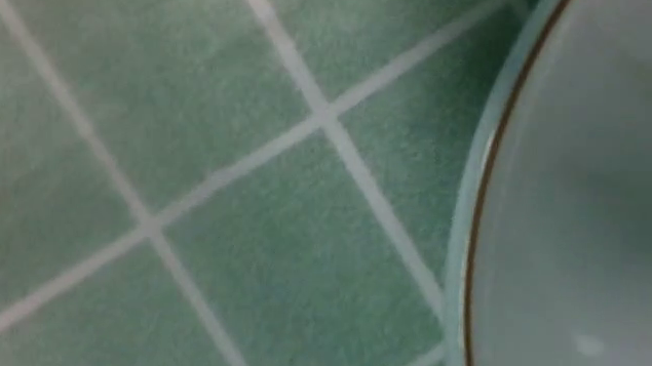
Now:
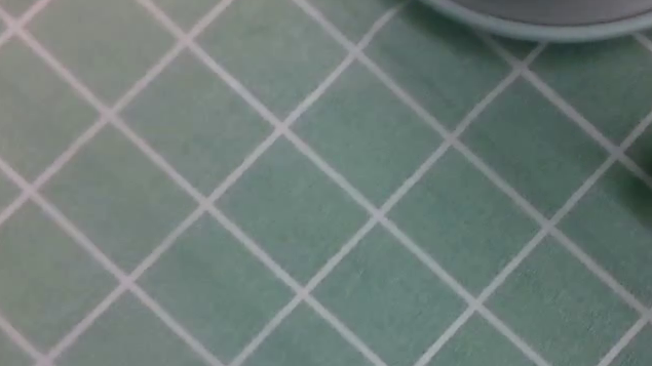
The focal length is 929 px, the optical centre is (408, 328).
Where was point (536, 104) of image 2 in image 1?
out of view
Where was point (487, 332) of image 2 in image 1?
out of view
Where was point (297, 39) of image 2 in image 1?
out of view
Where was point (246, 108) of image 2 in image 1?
out of view
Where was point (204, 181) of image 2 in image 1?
out of view
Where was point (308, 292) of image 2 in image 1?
out of view
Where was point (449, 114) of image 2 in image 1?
out of view
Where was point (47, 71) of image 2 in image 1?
out of view
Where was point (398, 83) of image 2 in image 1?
out of view
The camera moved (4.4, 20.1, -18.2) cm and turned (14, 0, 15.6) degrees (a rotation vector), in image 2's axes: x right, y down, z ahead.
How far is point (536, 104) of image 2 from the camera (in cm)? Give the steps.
In image 1: out of view, so can't triangulate
Depth by eye ≈ 34.4 cm
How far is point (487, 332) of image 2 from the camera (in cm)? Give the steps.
In image 1: out of view, so can't triangulate
Depth by eye ≈ 33.1 cm
